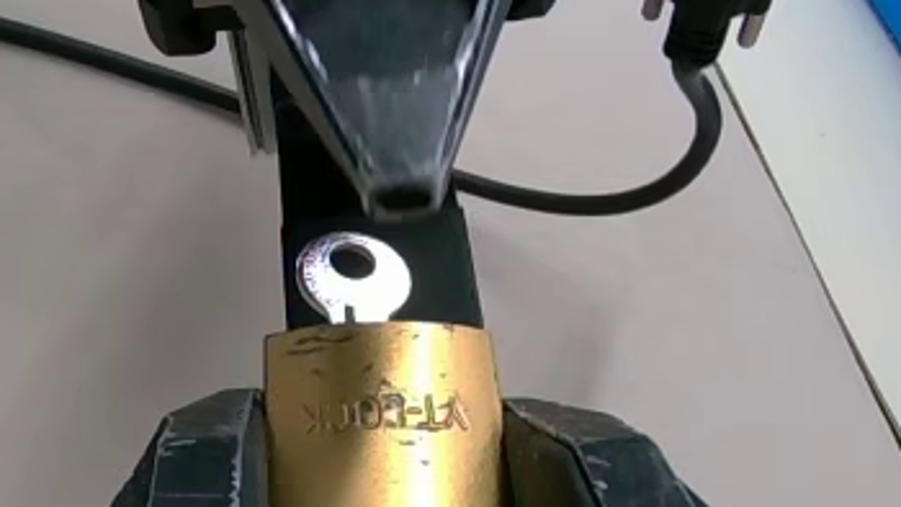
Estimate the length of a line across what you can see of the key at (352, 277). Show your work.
Actual span ≈ 1.3 cm
Edges: (297, 277), (410, 277)
Apparent span = 410 − 297 = 113 px
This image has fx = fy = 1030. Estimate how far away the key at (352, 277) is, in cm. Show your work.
Depth = focal length × actual span / apparent span = 1030 × 1.3 / 113 = 11.8 cm
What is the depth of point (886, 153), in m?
0.391
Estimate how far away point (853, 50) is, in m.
0.433
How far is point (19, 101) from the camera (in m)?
0.255
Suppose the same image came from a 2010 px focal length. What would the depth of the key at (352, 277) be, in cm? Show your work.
Depth = focal length × actual span / apparent span = 2010 × 1.3 / 113 = 23.1 cm
